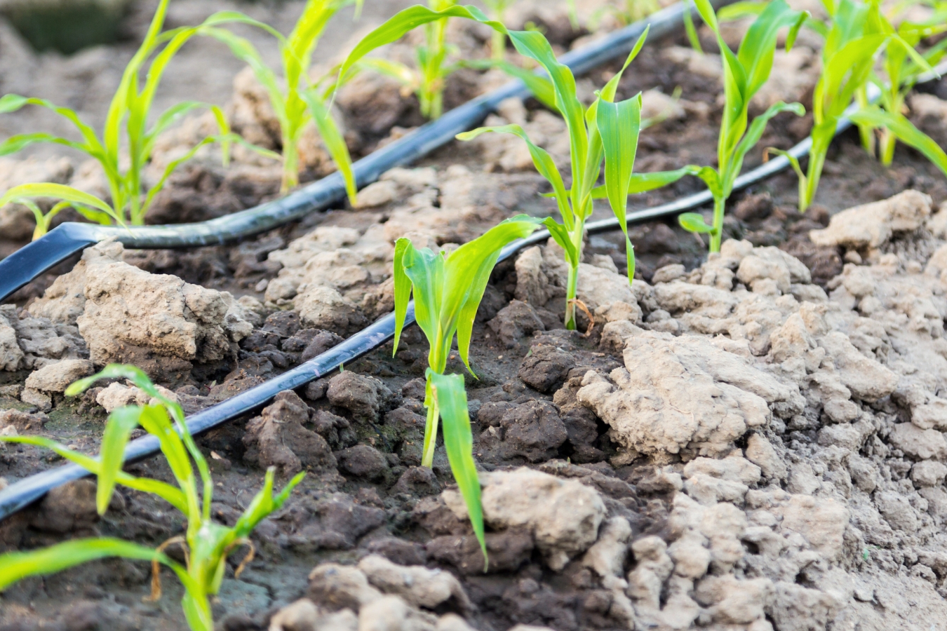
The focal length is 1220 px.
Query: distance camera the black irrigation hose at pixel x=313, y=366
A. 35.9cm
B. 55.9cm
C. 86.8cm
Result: C.
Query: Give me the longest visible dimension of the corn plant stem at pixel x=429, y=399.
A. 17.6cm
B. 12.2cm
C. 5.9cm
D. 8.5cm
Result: D.
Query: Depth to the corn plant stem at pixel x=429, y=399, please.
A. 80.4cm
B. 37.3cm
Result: A.
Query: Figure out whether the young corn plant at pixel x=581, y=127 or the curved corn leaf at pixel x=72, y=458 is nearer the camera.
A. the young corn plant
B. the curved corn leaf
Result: B.
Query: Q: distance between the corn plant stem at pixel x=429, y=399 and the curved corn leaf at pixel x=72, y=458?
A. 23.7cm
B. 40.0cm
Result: A.
